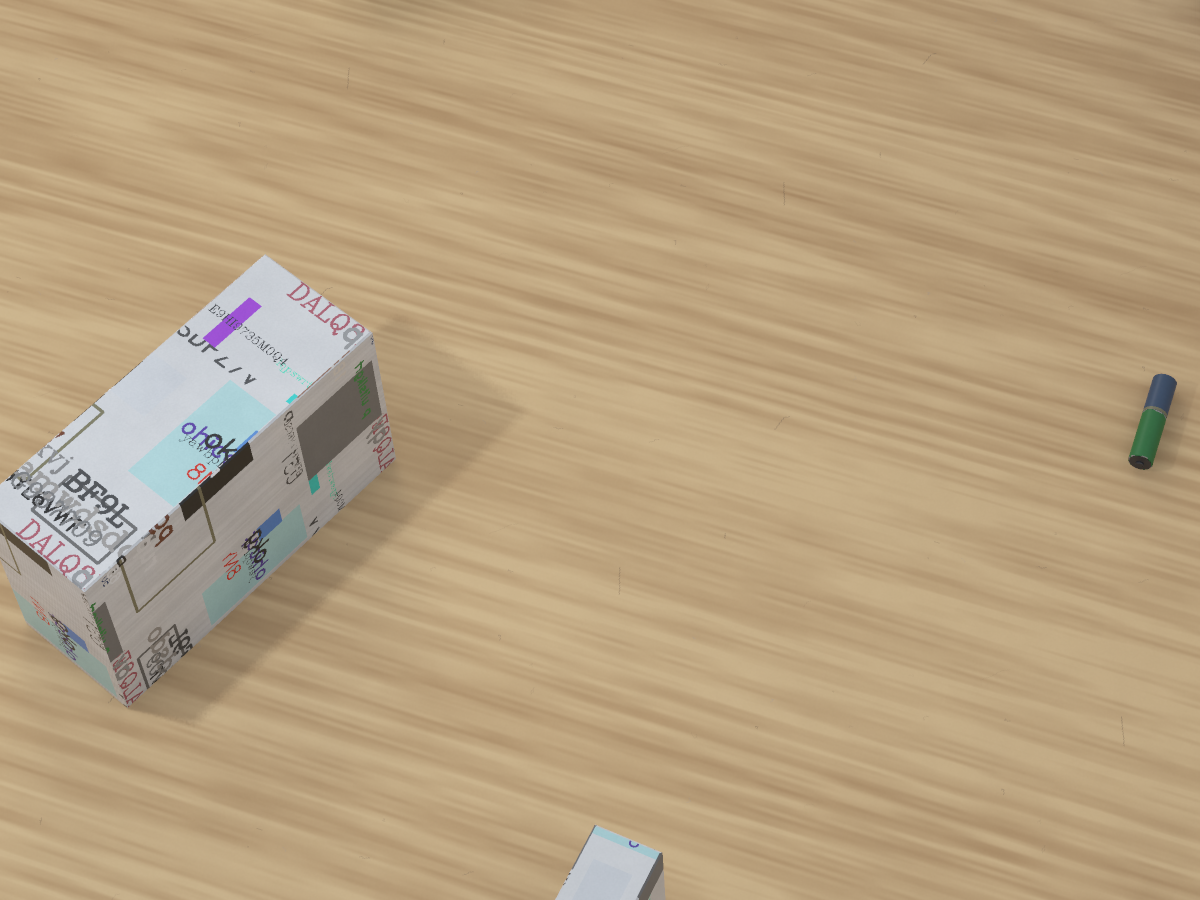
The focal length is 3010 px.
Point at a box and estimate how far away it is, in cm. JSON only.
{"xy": [194, 478], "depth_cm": 117.2}
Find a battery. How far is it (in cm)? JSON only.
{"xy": [1152, 421], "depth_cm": 126.7}
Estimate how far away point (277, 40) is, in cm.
141.9
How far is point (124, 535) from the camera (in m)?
1.160
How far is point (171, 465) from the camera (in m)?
1.176
